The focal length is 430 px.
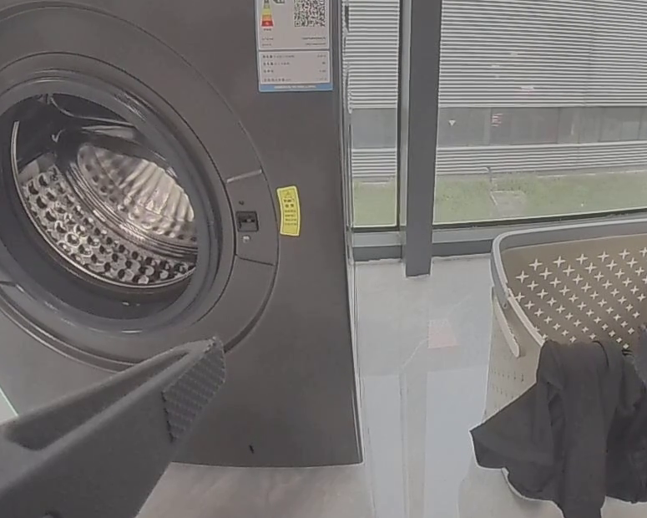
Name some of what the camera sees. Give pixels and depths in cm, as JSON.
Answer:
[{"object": "dark grey front-loading washing machine", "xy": [290, 269], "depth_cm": 48.6}]

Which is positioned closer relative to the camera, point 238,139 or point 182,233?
point 238,139

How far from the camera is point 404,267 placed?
1.143m

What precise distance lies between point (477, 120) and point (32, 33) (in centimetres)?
98.2

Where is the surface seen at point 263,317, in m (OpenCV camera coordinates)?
(-0.070, 0.068, 0.529)

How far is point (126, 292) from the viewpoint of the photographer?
24.37 inches

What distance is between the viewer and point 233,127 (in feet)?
1.320

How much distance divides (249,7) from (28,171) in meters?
0.436

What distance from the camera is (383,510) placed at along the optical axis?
2.157 feet

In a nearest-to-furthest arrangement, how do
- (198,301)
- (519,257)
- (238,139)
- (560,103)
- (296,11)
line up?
(296,11) < (238,139) < (198,301) < (519,257) < (560,103)

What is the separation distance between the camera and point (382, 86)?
98.6 cm

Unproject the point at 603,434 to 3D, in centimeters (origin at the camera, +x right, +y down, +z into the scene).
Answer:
(27.9, 20.4, 40.4)

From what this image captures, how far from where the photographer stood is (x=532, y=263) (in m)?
0.631

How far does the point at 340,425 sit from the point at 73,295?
405 mm

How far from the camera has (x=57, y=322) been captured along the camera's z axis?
1.888 ft

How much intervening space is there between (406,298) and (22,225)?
2.648 ft

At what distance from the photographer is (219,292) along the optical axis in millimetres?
519

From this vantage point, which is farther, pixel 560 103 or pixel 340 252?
pixel 560 103
